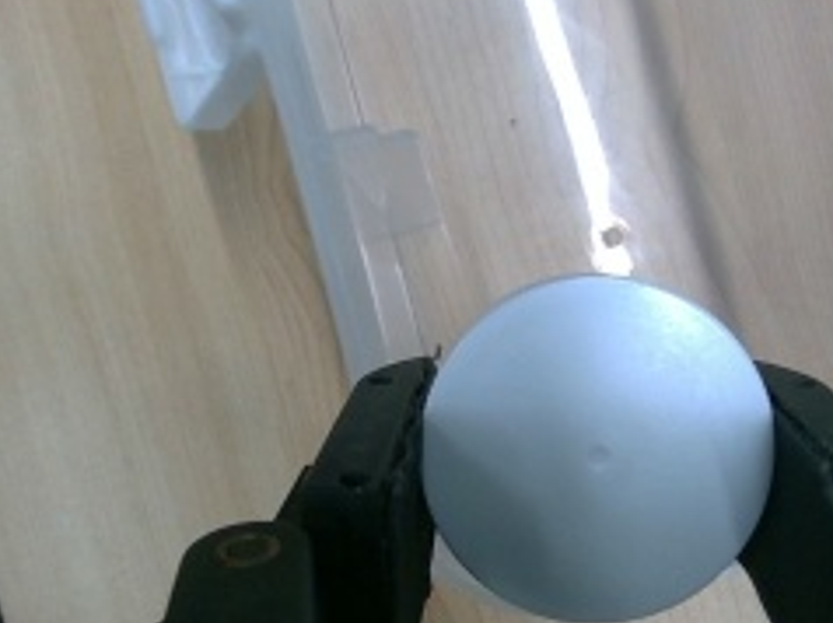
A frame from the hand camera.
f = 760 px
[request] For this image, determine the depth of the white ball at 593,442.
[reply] 85 mm.
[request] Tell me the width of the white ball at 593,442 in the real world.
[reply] 40 mm.
